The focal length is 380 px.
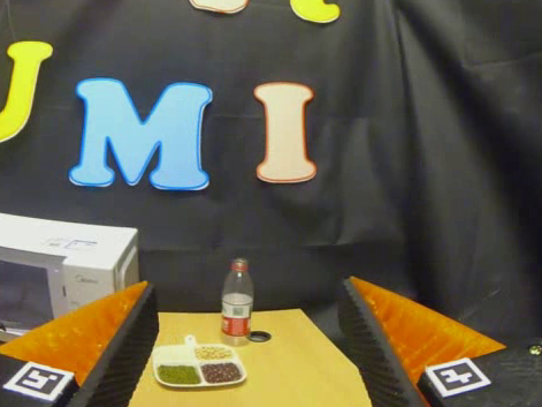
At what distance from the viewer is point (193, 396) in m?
0.531

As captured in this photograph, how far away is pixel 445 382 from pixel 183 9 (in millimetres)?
1063

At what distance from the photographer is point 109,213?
85.8cm

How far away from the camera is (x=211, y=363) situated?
0.629 meters

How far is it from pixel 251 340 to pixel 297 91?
0.734m

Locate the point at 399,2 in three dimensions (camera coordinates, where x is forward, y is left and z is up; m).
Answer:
(0.980, -0.441, 0.712)

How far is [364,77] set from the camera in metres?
1.030

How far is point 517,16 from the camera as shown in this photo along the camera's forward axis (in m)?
0.613

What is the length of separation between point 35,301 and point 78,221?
11.39 inches

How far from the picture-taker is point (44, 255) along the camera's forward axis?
1.754 ft

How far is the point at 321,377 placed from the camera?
0.615 meters

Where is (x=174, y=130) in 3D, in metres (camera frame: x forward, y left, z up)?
(0.887, 0.244, 0.203)

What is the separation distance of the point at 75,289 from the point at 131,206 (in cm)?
39.8

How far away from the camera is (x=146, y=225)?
0.887 m

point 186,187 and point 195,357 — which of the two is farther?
point 186,187

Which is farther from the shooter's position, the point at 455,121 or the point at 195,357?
the point at 455,121

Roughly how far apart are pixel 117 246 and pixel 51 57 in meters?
0.595

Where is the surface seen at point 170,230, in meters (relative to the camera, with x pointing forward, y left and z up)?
(0.905, 0.249, -0.082)

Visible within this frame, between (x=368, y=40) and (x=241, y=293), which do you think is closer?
(x=241, y=293)

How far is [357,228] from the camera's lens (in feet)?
3.364

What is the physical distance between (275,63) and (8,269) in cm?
88.4
